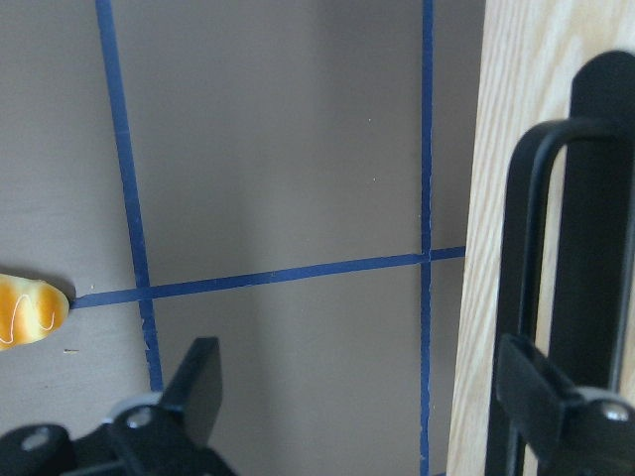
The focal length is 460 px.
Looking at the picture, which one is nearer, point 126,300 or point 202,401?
point 202,401

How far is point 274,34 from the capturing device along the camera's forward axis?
13.49 inches

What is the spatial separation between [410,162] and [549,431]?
303 millimetres

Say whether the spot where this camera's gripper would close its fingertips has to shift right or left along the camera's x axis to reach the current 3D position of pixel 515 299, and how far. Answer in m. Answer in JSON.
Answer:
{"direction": "right", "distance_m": 0.052}

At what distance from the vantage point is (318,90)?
36.0 centimetres

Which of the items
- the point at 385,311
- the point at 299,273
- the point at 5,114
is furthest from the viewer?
the point at 385,311

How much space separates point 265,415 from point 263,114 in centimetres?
25.5

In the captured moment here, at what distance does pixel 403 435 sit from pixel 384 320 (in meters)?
0.12

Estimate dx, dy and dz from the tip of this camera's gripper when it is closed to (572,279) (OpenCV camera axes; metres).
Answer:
(0.077, -0.023, 0.006)

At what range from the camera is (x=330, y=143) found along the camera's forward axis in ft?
1.22

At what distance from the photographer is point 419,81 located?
38.0cm

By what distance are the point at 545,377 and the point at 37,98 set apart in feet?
1.12

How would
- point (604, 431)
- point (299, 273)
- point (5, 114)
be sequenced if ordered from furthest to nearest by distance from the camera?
point (299, 273) → point (5, 114) → point (604, 431)

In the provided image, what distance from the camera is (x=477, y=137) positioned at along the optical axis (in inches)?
8.88

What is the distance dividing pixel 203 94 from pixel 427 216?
0.21m

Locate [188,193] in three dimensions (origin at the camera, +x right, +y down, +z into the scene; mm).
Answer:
(-104, -32, 350)

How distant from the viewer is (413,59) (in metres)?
0.38

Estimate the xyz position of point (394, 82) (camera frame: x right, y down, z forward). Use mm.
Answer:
(55, -124, 375)

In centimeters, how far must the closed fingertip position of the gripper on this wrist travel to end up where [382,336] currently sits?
27.0

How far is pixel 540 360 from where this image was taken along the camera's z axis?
125 millimetres

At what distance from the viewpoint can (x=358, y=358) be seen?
42.0cm

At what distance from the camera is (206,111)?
0.34 metres

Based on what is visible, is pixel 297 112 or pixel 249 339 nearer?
pixel 297 112

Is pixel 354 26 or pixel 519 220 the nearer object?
pixel 519 220

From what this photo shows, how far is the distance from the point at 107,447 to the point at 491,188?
0.609 ft

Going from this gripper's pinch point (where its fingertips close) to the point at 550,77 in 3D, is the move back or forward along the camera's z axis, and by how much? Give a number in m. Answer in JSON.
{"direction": "forward", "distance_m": 0.025}

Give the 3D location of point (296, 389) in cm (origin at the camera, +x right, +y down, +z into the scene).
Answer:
(-2.6, 13.5, 40.9)
